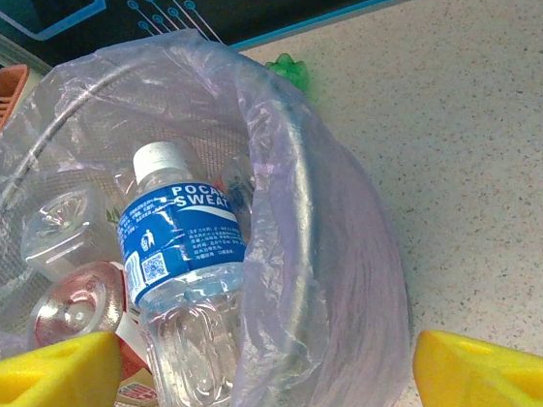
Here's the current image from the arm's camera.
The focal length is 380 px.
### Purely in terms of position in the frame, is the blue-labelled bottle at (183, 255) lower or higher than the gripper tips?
higher

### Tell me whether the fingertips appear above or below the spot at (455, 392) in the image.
above

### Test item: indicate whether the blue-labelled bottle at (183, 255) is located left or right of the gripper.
left

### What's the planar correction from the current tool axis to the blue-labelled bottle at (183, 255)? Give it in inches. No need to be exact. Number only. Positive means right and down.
[-1, 1]

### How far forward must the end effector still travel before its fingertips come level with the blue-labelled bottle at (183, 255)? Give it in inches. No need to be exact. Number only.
3

